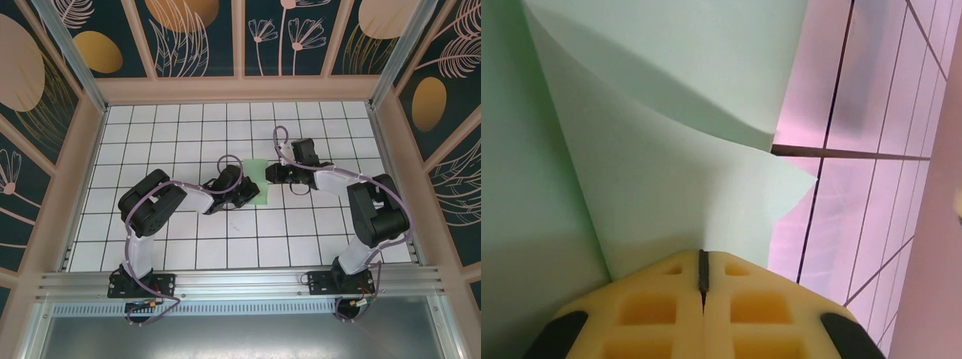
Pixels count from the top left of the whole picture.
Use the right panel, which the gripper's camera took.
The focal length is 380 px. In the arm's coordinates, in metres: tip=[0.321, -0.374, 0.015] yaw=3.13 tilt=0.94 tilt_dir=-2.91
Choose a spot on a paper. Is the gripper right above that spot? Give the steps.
Paper: at (662, 45)
Going straight down, the gripper lands at: (685, 261)
Offset right in the image ≈ -0.008 m
Offset up in the image ≈ 0.055 m
Image right, in the arm's axes = (cos(yaw), sin(yaw)) = (cos(3.13), sin(3.13)) = (-1.000, 0.012)
Image up, in the arm's axes = (-sin(yaw), cos(yaw)) = (-0.012, -1.000)
Move = offset right · image right + offset up · image up = -0.008 · (-1.000, 0.012) + 0.055 · (-0.012, -1.000) = (0.007, -0.055) m
New position = tip + move = (0.321, -0.374) + (0.007, -0.055) = (0.328, -0.429) m
Distance to move = √(0.007² + (-0.055)²) = 0.055 m
Lined up (within 0.02 m)? 0.055 ≥ 0.02, so no
